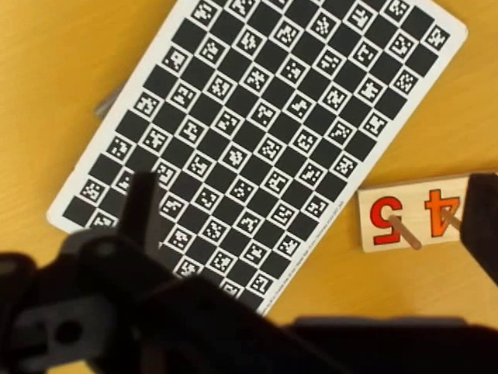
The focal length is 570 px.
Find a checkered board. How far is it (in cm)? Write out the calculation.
Pixel: (302, 50)
Endpoints: (149, 45), (362, 180)
Size in pixels = √((362 - 149)² + (180 - 45)²) = 252 px
Real size ≈ 19.9 cm
Depth = focal length × real size / size in pixels = 570 × 19.9 / 252 = 45.0 cm
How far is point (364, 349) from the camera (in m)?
0.09
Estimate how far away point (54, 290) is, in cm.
11.0
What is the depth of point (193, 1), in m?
0.41
